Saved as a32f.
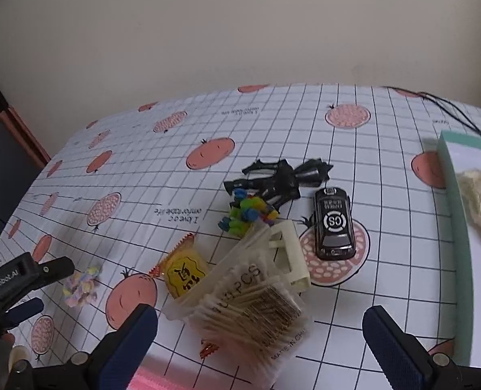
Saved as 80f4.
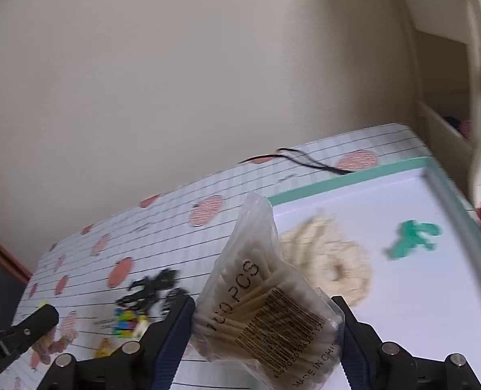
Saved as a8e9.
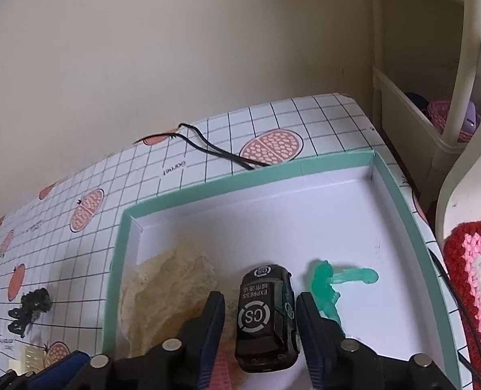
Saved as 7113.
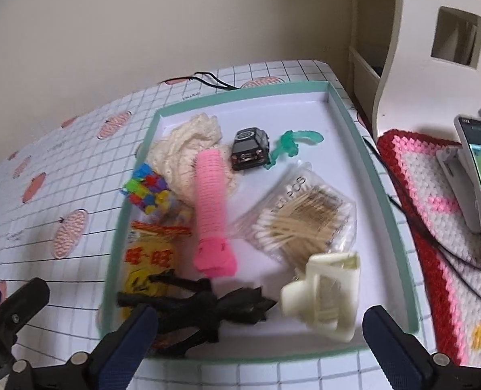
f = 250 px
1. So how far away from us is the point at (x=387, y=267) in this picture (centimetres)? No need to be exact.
16
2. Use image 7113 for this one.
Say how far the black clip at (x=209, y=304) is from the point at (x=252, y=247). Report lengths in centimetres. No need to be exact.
7
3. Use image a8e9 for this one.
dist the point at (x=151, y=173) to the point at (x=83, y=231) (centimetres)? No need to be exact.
12
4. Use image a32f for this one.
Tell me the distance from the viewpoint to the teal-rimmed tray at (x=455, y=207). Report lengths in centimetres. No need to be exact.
16
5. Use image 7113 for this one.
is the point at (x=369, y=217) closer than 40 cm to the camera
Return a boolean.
True
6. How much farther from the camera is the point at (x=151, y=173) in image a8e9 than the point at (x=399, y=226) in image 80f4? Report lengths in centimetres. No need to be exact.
7
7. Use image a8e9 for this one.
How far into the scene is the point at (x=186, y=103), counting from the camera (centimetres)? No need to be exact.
39
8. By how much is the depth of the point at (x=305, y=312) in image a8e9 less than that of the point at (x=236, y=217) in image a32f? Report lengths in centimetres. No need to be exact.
10
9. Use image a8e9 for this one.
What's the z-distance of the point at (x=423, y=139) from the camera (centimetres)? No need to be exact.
23
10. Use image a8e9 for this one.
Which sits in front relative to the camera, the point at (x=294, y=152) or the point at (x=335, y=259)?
point at (x=335, y=259)
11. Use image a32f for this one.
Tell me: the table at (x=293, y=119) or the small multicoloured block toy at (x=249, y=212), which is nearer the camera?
small multicoloured block toy
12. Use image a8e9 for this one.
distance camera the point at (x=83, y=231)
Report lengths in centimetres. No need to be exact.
27
